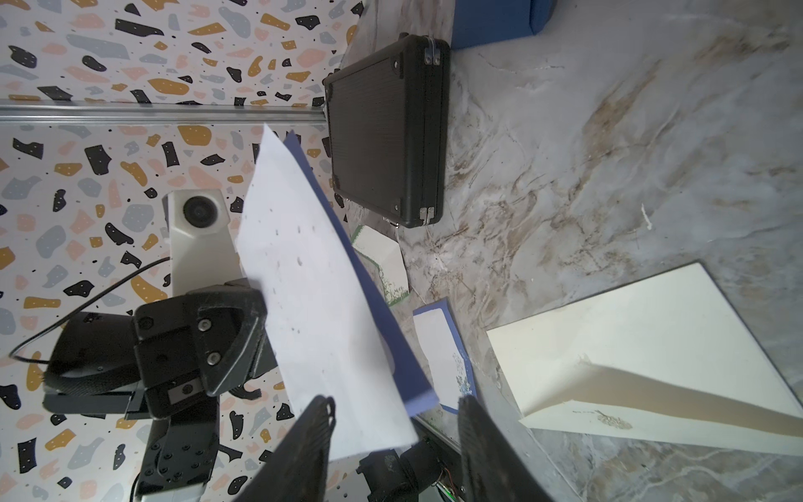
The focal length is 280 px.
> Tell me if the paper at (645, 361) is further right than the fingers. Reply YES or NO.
YES
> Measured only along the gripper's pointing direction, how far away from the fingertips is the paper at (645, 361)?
About 3.9in.
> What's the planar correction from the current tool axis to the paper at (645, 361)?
Right: 7.6in, then down: 3.2in.
